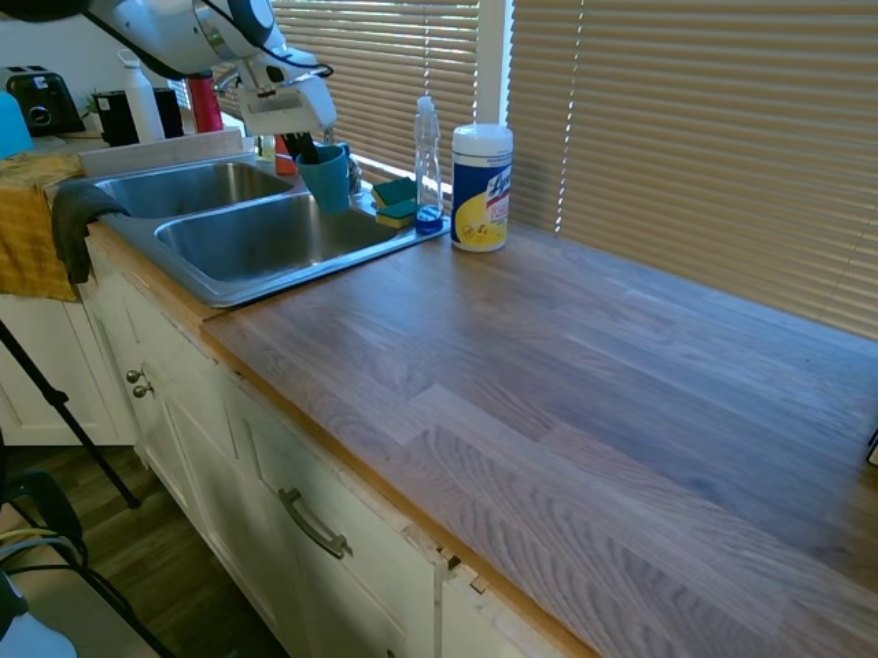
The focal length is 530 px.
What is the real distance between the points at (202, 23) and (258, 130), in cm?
24.2
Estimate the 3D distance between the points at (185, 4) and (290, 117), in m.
0.206
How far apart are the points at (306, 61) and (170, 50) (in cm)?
18.7
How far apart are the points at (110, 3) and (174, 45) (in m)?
0.161
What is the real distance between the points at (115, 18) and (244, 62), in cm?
22.4
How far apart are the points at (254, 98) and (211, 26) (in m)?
0.187
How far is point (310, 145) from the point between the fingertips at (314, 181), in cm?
6.6
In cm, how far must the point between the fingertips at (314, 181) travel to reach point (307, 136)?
8.3
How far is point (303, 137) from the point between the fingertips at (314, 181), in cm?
8.4
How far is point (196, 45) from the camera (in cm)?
70.8
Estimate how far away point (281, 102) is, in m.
0.851
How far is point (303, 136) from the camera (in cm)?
89.0
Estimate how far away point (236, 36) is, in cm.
70.3
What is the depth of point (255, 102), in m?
0.888
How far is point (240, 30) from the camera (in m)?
0.698
